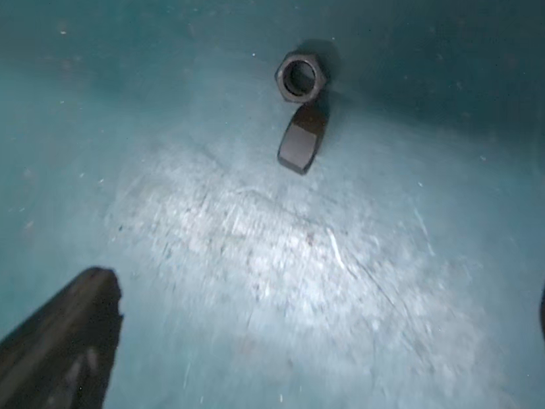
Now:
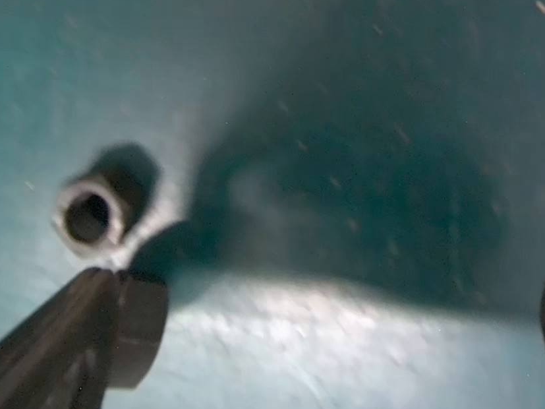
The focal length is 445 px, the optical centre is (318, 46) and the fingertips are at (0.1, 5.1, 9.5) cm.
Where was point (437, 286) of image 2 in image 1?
[518, 165]
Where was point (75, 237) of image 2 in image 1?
[287, 89]
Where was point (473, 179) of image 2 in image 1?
out of view
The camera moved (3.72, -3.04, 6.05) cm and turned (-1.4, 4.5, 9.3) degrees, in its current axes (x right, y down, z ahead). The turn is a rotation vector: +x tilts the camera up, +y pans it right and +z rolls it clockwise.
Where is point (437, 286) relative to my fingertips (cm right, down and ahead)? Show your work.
Match in image 1: (518, 165)
Lens distortion: small
Corrected for the turn = (518, 165) rotated by (1.4, -4.5, -9.3) degrees = (491, 120)
Shift in y = 120 − 286 = -166 px
Pixels from centre = 120 − 46 = 74 px
Depth = (focal length × move down − pixels from centre × move ahead) / shift = (445 × (-3.04) − 74 × 6.05) / (-166) = (-1352.8 − 447.7) / (-166) = -1800.5 / (-166) = 10.8 cm
Right of the camera ≈ 2.9 cm
Down from the camera ≈ 5.4 cm
From the fingertips = (right, down, depth) − fingertips = (2.9, 5.4, 10.8) − (0.1, 5.1, 9.5) = (2.8, 0.3, 1.3) cm
Would the fingertips close on that exact spot? maybe
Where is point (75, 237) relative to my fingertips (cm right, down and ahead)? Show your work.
Match in image 1: (287, 89)
Lens distortion: small
Corrected for the turn = (287, 89) rotated by (1.4, -4.5, -9.3) degrees = (258, 86)
Shift in x = 258 − 75 = 183 px
Pixels from centre = 258 − 318 = -60 px
Depth = (focal length × move right − pixels from centre × move ahead) / shift = (445 × 3.72 − (-60) × 6.05) / 183 = (1655.4 − (-363)) / 183 = 2018.4 / 183 = 11.0 cm
Right of the camera ≈ -6.0 cm
Down from the camera ≈ 4.4 cm
From the fingertips = (right, down, depth) − fingertips = (-6.0, 4.4, 11.0) − (0.1, 5.1, 9.5) = (-6.1, -0.7, 1.5) cm
Would the fingertips close on that exact spot? no
